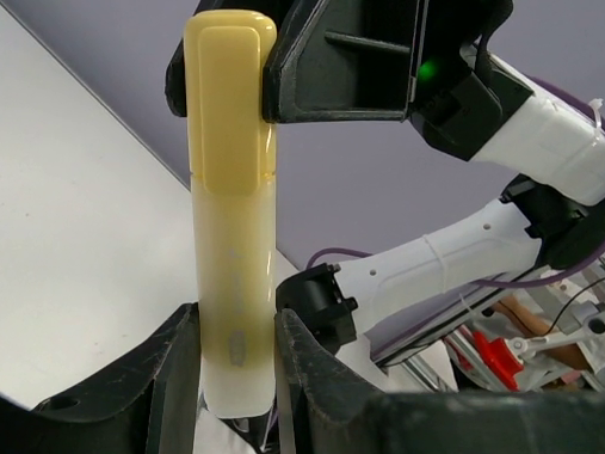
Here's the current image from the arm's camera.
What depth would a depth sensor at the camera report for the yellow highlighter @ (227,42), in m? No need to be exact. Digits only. 0.11
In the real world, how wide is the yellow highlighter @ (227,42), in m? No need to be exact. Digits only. 0.02
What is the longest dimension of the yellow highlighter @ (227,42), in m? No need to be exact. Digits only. 0.12
